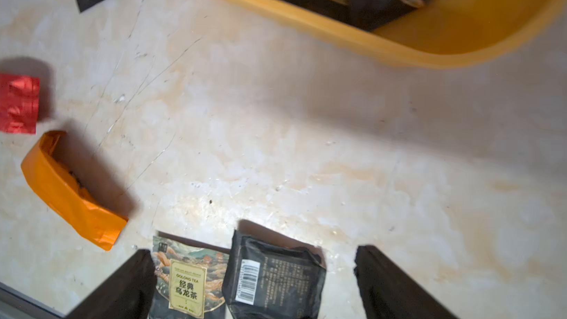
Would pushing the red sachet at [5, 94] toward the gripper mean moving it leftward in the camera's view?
no

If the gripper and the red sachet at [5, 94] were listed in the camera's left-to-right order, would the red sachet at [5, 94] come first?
yes

